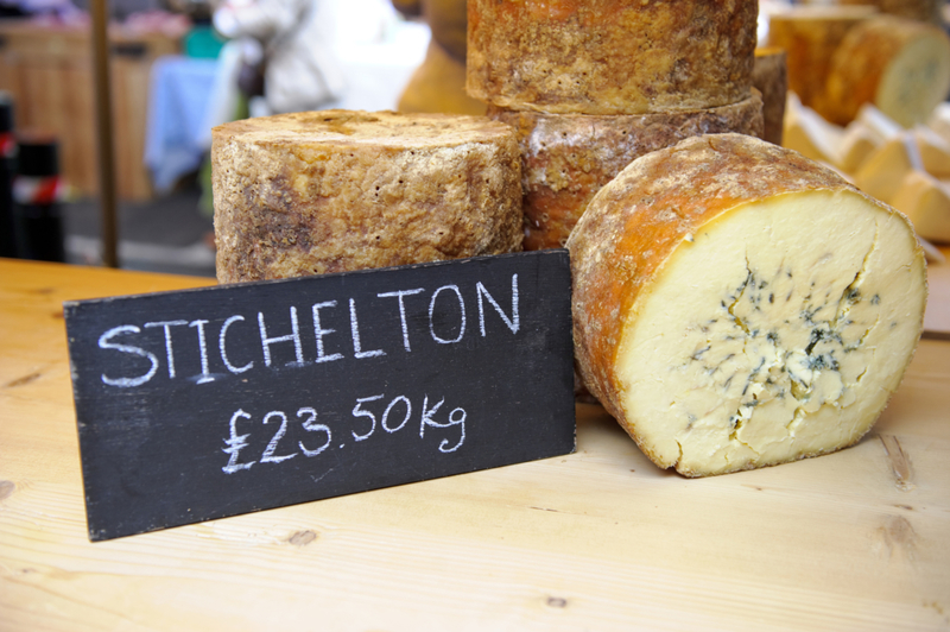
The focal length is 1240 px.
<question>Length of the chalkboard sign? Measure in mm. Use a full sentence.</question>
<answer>In the real world, the longest dimension of the chalkboard sign is about 301 mm.</answer>
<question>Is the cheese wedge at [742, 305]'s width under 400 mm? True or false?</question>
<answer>True</answer>
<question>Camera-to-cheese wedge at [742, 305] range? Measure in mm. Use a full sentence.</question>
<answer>The picture puts the cheese wedge at [742, 305] at a depth of 760 mm.</answer>
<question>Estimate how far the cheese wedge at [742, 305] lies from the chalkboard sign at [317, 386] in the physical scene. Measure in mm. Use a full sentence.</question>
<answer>Measured in 3D, the distance from the chalkboard sign at [317, 386] to the cheese wedge at [742, 305] is 263 mm.</answer>
